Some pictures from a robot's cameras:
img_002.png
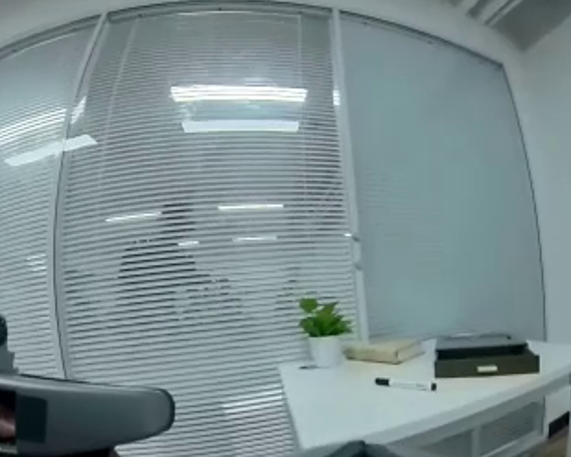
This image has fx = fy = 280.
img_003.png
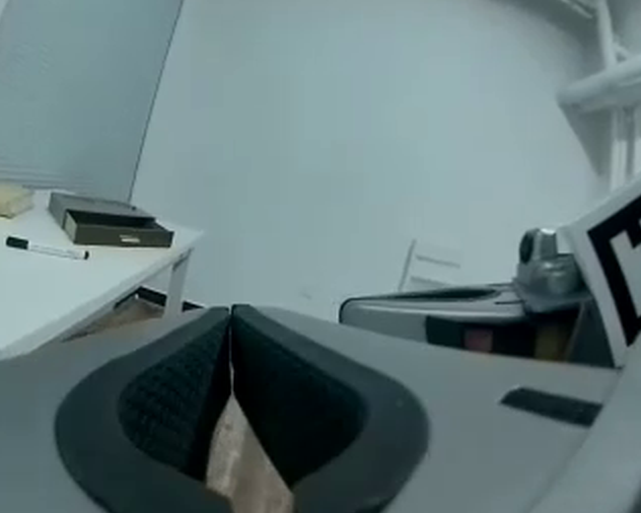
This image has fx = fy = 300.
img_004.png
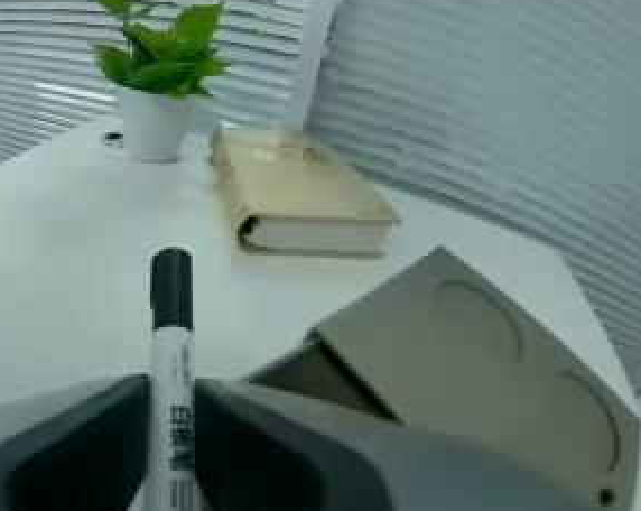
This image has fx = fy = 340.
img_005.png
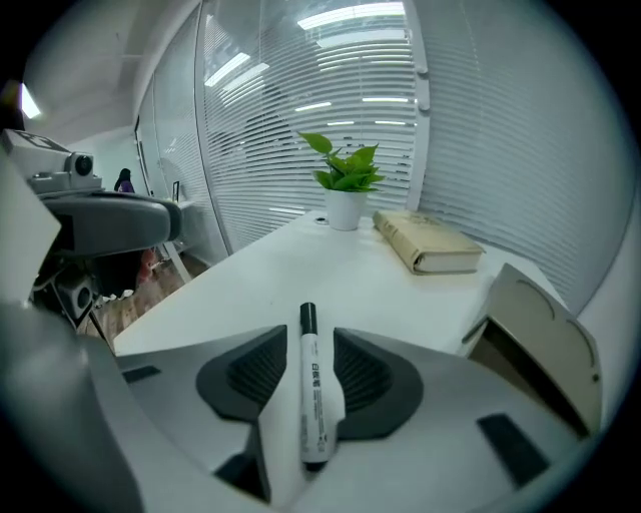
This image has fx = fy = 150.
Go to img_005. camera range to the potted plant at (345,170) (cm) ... 30.2
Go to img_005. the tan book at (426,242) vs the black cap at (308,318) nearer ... black cap
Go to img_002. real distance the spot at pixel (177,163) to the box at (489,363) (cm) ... 111.2
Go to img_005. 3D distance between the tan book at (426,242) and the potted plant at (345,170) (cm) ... 21.9
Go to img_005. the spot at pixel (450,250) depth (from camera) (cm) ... 19.4
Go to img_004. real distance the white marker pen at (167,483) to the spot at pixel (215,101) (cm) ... 49.6
